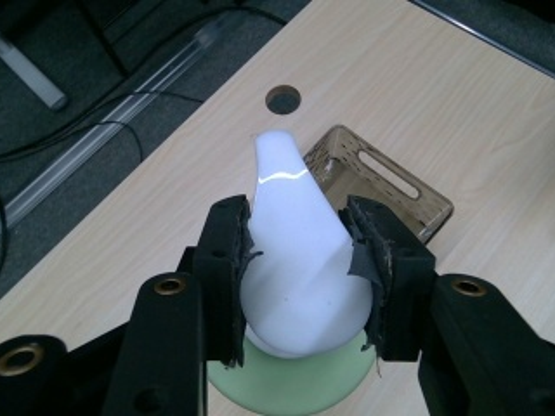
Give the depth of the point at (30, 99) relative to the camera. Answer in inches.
51.7

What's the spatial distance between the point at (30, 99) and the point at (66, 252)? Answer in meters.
1.135

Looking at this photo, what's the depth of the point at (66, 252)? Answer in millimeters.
474

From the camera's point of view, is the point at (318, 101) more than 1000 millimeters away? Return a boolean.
false

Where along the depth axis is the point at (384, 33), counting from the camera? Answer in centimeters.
55.2

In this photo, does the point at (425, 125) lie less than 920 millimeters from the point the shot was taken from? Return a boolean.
true

